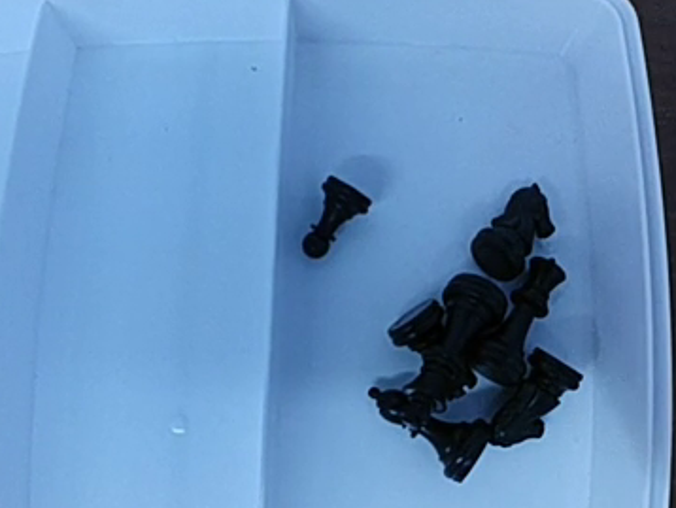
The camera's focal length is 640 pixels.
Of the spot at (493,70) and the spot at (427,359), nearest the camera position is the spot at (427,359).
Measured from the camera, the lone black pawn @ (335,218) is 19.0 cm away.
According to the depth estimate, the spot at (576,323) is 19.3 cm from the camera.
